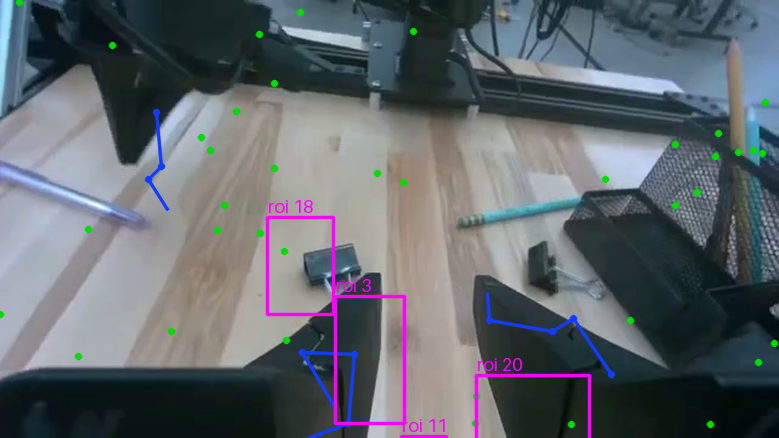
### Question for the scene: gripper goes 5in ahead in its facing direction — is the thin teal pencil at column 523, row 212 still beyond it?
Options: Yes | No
Yes

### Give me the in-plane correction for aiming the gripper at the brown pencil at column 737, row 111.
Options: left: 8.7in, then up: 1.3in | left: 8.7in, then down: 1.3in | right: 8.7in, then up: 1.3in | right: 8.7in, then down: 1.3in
right: 8.7in, then up: 1.3in

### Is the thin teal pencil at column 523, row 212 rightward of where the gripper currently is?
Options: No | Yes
Yes

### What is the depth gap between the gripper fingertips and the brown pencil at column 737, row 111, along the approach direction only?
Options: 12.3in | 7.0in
7.0in

